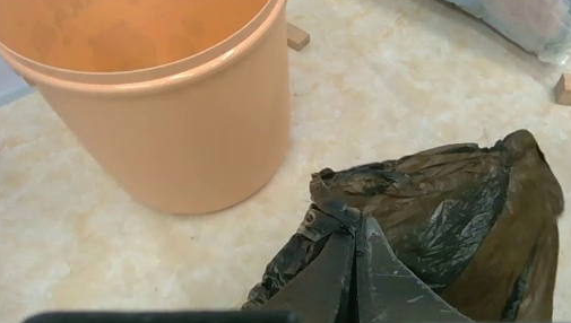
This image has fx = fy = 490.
Operator: From this vantage point, how far off is the surface at (x=276, y=142)? (in cm) Digits only.
Robot: 53.2
Operator: what's the real distance the surface at (x=276, y=142) to the surface at (x=501, y=47)
(in cm) Digits only.
Robot: 37.6
Operator: At what distance from the camera does the surface at (x=570, y=259) appear? (in cm) Digits only.
Robot: 49.1
Operator: What distance separates the surface at (x=251, y=101) from the camera? (in cm) Digits only.
Robot: 42.9
Operator: The surface at (x=501, y=47) is less than 200 centimeters from camera, true?
Robot: Yes
Operator: Please estimate how far the surface at (x=570, y=259) lies from the surface at (x=20, y=312). (in cm) Digits only.
Robot: 57.0
